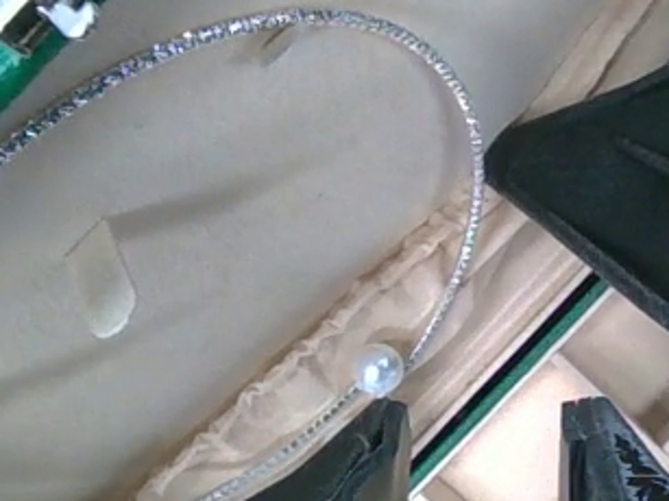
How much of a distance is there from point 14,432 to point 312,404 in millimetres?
58

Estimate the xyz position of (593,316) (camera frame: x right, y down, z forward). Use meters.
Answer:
(0.067, 0.017, 0.237)

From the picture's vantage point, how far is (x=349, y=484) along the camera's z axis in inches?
4.17

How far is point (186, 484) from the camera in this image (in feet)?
0.59

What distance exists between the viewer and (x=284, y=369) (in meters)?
0.18

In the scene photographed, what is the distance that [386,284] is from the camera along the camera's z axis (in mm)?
177

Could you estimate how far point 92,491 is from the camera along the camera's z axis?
168mm

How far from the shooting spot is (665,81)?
6.95 inches

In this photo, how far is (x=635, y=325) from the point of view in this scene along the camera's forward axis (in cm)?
23.5

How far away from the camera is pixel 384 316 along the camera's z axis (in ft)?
0.59

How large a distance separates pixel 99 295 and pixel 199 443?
0.191 ft

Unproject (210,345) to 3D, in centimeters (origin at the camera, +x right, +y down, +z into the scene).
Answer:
(-1.9, 1.5, 15.8)

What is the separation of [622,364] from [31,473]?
0.477 ft

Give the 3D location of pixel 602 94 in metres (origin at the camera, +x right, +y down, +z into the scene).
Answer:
(0.056, -0.033, 0.188)

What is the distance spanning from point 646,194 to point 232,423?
8.9cm

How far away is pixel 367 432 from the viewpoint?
0.412 feet
